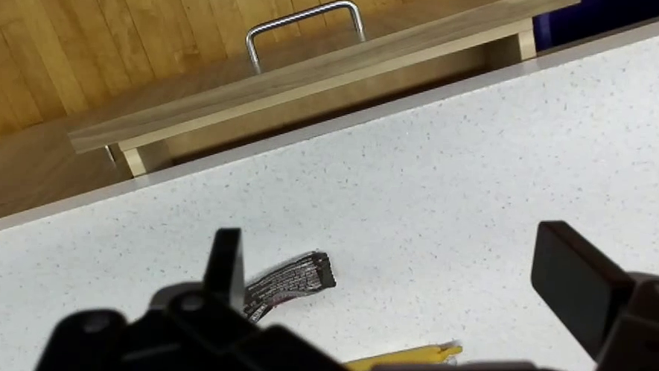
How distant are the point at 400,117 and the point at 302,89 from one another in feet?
0.303

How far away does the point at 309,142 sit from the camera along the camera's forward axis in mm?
420

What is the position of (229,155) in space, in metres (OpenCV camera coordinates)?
(-0.081, -0.024, 0.437)

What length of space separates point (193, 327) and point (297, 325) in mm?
387

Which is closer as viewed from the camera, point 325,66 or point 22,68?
point 325,66

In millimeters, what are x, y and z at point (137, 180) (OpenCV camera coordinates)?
(-159, -4, 441)

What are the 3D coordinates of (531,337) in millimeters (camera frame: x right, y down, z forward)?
(180, 137, 504)

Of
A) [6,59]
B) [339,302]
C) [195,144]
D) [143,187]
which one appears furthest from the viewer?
[6,59]

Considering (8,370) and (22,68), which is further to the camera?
(22,68)

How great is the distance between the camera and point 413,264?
46.8 cm

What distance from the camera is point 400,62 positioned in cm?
46.1

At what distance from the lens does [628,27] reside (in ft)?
1.573

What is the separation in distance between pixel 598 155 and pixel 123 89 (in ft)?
3.443

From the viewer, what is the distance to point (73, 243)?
429 millimetres

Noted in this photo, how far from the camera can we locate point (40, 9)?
1.149m

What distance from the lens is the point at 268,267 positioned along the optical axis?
457 millimetres

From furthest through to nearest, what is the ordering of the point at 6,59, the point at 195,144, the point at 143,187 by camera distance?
the point at 6,59 > the point at 195,144 > the point at 143,187

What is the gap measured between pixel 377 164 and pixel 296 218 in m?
0.078

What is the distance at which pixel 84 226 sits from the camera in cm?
42.4

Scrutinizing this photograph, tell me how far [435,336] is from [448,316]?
0.074 feet

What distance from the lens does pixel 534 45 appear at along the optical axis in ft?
1.553

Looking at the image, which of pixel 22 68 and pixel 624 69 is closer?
pixel 624 69

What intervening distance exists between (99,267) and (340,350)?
0.733ft
